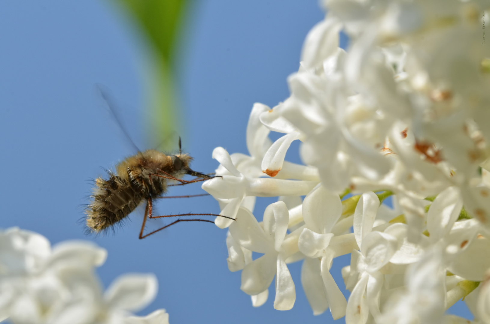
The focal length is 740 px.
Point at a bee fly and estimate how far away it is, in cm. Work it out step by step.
Pixel: (140, 186)
Edges: (86, 211), (191, 159)
Size in pixels = sqrt((191 - 86)^2 + (211 - 159)^2) = 117 px
Actual size: about 1.3 cm
Distance = focal length * actual size / size in pixels = 740 * 1.3 / 117 = 8.2 cm
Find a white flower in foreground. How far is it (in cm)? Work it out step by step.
Pixel: (320, 251)
Edges: (317, 187), (323, 311)
Size in pixels = sqrt((323 - 317)^2 + (311 - 187)^2) = 124 px
Actual size: about 1.1 cm
Distance = focal length * actual size / size in pixels = 740 * 1.1 / 124 = 6.6 cm
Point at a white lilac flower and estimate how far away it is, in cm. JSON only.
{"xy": [271, 251], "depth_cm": 6.7}
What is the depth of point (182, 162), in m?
0.09
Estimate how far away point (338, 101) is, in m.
0.05
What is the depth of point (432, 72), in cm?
5.0
